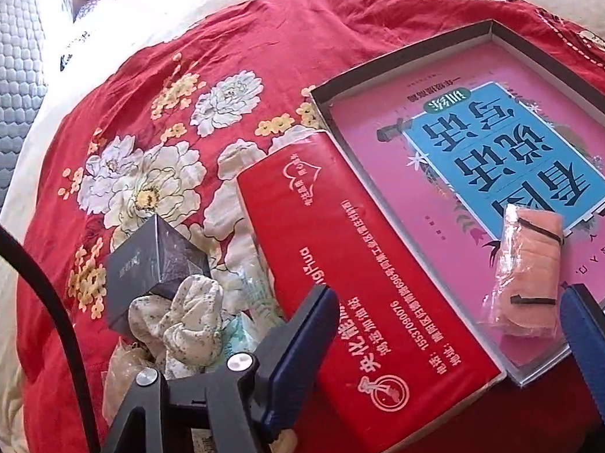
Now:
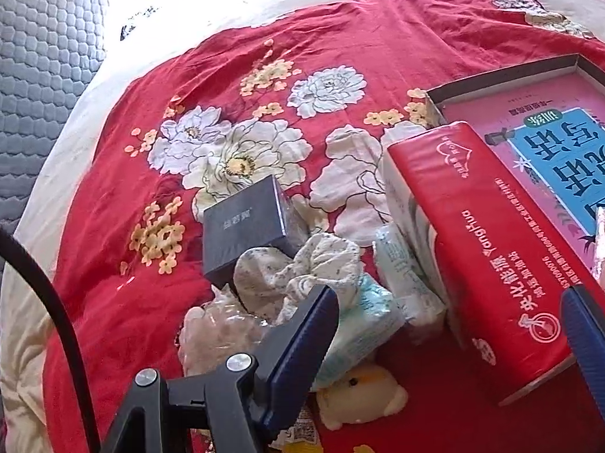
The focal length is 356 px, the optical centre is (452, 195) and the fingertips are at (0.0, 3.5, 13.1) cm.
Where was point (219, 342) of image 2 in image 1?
[121, 394]
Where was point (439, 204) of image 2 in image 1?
[277, 241]
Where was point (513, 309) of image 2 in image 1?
[352, 370]
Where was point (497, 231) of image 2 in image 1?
[337, 272]
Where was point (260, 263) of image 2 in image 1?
[143, 313]
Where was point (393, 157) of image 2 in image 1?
[241, 187]
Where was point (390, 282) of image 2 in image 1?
[257, 324]
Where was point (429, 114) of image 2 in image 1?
[317, 115]
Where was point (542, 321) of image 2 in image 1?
[386, 385]
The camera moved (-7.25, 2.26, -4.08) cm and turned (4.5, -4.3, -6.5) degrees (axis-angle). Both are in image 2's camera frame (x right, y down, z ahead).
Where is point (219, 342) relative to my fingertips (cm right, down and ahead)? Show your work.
Match in image 1: (121, 394)
Lens distortion: too large to triangulate
Estimated depth ≈ 16.7 cm
Right of the camera ≈ -14.0 cm
Down from the camera ≈ 8.8 cm
From the fingertips = (right, down, depth) − fingertips = (-14.0, 8.8, 16.7) − (0.0, 3.5, 13.1) = (-14.0, 5.3, 3.6) cm
Between the fingers? no
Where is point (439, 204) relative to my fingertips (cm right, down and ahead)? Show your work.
Match in image 1: (277, 241)
Lens distortion: too large to triangulate
Estimated depth ≈ 21.3 cm
Right of the camera = (x − centre x) × depth ÷ focal length = (439 − 452) × 21.3 ÷ 356 = -0.8 cm
Down from the camera = (y − centre y) × depth ÷ focal length = (204 − 195) × 21.3 ÷ 356 = 0.5 cm
From the fingertips = (right, down, depth) − fingertips = (-0.8, 0.5, 21.3) − (0.0, 3.5, 13.1) = (-0.8, -3.0, 8.2) cm
Between the fingers? no
